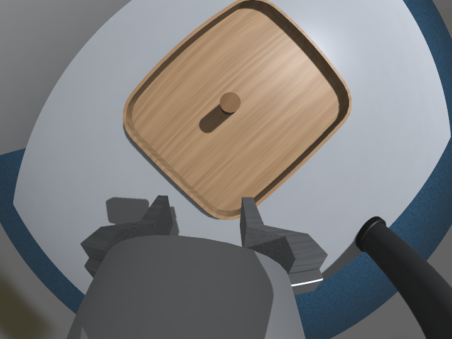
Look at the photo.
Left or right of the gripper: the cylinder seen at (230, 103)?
right
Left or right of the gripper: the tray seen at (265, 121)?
right
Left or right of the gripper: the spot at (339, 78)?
right
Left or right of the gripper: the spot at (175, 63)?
left
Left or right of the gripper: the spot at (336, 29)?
right
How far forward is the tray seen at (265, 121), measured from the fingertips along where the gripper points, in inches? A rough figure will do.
around 7 inches
